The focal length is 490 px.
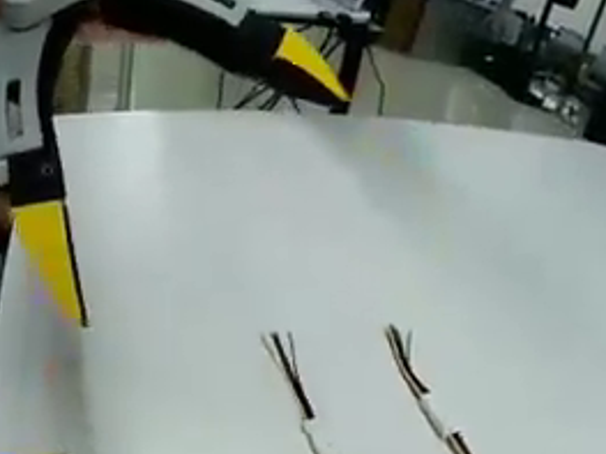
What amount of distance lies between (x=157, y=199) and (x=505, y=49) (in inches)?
182.28

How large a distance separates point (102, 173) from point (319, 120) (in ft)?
1.066

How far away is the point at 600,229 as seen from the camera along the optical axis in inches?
22.73

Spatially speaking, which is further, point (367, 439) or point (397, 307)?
point (397, 307)

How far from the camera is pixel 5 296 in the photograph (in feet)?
0.975

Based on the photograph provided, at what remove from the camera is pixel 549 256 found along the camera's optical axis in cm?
48.2

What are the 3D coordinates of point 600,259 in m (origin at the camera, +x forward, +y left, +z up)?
(0.505, -0.355, -0.035)

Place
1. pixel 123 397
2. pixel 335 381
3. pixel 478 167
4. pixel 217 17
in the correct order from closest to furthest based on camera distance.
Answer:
pixel 217 17
pixel 123 397
pixel 335 381
pixel 478 167

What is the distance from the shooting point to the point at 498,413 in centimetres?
29.3

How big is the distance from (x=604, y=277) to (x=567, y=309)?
114 millimetres

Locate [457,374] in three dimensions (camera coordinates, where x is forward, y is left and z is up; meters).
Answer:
(0.318, -0.107, -0.103)

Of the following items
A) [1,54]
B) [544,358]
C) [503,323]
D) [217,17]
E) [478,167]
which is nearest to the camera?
[1,54]

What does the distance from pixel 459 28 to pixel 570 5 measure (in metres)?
1.114

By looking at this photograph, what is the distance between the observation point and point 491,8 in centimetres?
422.0

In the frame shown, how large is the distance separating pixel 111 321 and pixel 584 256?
49.7 centimetres

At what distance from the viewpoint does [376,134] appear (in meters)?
0.663

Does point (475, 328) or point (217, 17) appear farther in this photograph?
point (475, 328)

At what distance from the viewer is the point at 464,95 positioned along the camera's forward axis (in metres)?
3.625

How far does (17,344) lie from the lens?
26.8cm

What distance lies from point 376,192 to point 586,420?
31.5cm

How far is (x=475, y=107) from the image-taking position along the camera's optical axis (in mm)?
3419

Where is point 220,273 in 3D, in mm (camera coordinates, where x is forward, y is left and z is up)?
(364, 63, -34)

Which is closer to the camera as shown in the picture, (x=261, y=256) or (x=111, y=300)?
(x=111, y=300)
